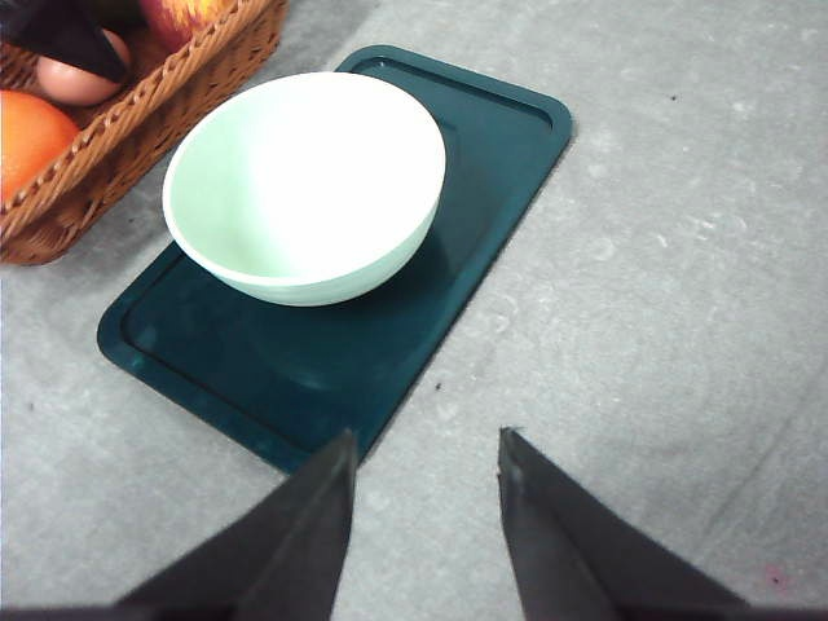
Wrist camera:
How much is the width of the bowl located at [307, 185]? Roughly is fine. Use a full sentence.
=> Side to side, the width of the bowl located at [307, 185] is about 13 centimetres.
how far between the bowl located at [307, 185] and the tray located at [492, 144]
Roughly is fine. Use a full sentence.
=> A string stretched from the bowl located at [307, 185] to the tray located at [492, 144] would measure 11 centimetres.
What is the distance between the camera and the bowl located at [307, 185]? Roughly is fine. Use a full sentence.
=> The image puts the bowl located at [307, 185] at a depth of 33 centimetres.
